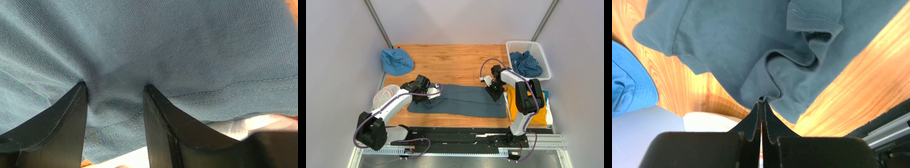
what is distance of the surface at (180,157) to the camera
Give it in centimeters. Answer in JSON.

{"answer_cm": 6.4}

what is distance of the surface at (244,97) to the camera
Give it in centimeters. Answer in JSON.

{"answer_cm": 15.4}

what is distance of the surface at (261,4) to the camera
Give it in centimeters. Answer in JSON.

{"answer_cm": 10.7}

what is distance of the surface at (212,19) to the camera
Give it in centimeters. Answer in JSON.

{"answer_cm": 11.3}

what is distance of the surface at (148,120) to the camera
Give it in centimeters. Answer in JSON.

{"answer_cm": 12.3}

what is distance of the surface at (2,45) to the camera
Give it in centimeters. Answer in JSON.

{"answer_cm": 11.8}

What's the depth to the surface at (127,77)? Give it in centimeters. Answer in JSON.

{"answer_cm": 14.4}

